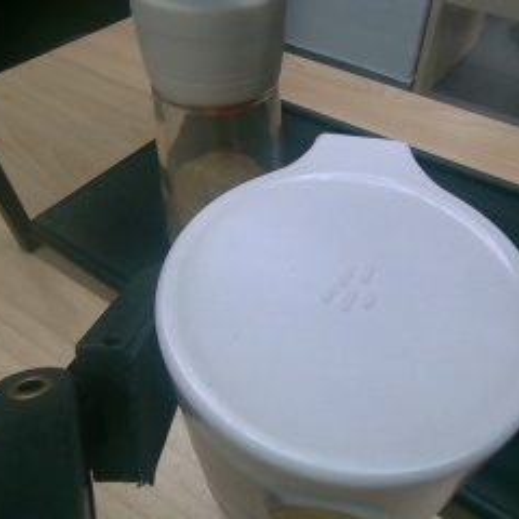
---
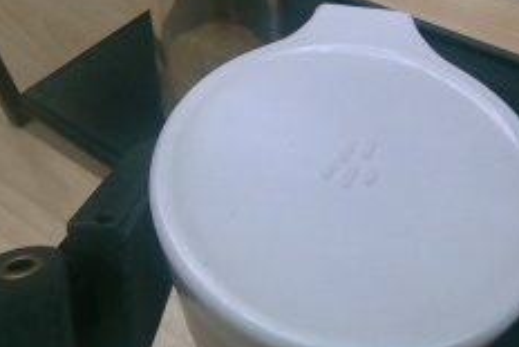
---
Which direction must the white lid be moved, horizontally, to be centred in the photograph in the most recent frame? left
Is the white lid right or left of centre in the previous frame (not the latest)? right
